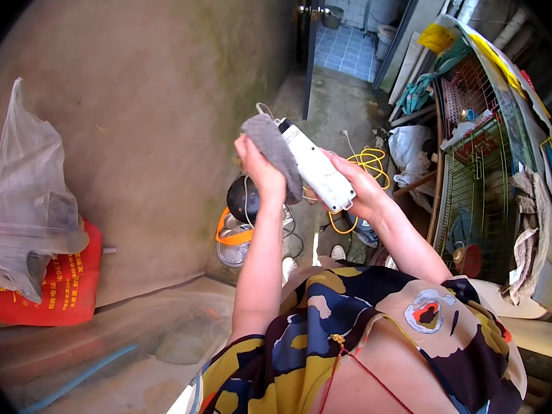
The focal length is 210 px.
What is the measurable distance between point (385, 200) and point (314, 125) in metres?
1.296

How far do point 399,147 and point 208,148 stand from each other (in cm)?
122.5

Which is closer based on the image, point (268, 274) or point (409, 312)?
point (409, 312)

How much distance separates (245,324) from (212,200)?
2.948ft

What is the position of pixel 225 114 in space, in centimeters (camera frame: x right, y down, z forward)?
(-23.9, -44.4, 92.6)

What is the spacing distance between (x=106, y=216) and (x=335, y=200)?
58.2 centimetres

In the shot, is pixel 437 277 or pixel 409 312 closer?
pixel 409 312

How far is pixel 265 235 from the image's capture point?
0.358m

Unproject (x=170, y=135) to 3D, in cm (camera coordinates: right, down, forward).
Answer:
(-35.0, -24.1, 62.1)

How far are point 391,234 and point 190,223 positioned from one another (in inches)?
34.19

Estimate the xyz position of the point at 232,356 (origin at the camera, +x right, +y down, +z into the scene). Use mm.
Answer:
(-59, 199, 230)

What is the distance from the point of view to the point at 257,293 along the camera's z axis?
0.345 m

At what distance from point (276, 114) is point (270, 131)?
4.085 feet

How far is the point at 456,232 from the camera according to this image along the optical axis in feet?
2.034

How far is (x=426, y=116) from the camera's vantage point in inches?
53.76

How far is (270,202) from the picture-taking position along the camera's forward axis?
0.358m

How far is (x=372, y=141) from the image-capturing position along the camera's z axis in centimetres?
149.1

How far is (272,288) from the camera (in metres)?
0.358

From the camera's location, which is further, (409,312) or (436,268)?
(436,268)

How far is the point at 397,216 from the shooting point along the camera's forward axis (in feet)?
0.987

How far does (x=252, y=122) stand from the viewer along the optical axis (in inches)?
13.47
